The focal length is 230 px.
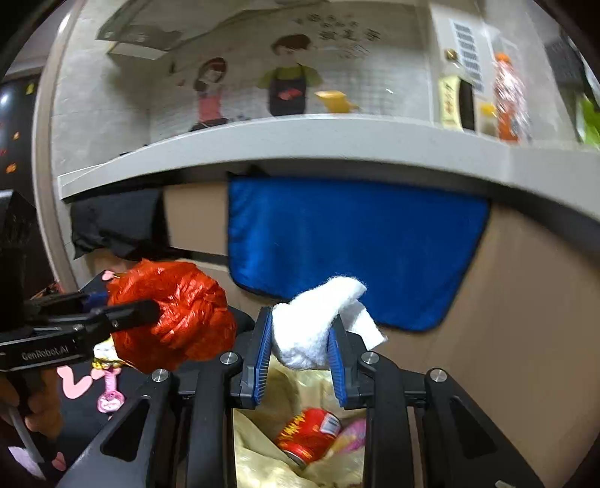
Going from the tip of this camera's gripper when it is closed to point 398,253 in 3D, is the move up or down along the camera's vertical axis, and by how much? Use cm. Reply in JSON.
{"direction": "up", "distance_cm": 3.8}

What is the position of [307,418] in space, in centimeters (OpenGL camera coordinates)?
(1.3, -25.3, -29.1)

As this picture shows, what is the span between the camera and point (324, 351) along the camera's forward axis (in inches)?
4.23

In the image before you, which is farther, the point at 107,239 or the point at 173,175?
the point at 107,239

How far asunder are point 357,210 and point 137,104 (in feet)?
4.37

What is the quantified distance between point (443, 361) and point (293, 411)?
0.28 m

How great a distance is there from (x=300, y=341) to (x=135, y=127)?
137.6 cm

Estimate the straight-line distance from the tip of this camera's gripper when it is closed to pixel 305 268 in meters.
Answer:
0.21

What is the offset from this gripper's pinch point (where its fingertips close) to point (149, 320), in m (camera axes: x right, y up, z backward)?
(-0.107, -0.010, -0.004)

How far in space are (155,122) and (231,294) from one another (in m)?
1.18

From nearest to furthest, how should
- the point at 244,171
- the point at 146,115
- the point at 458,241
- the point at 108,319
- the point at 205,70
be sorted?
the point at 108,319
the point at 458,241
the point at 244,171
the point at 205,70
the point at 146,115

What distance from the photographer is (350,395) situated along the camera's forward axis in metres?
0.07

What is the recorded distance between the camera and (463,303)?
0.930ft

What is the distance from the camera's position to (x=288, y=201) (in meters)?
0.31

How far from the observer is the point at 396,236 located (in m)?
0.28

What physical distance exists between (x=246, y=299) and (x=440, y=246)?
0.34 meters

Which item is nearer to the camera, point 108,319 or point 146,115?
point 108,319

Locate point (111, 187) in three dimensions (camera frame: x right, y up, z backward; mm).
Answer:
(-475, 168, -423)

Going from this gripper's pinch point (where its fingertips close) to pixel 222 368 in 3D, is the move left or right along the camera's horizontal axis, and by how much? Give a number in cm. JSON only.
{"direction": "left", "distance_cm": 2.8}

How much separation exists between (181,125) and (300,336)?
1.21 m

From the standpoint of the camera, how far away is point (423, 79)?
0.56 meters

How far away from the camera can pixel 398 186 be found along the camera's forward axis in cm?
26.0

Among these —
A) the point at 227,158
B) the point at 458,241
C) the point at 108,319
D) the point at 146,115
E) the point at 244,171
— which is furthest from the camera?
the point at 146,115

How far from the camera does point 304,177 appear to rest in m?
0.30

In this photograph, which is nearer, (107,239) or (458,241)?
(458,241)

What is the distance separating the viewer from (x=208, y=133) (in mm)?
282

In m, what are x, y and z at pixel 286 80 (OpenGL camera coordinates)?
(-0.048, 0.675, -0.714)
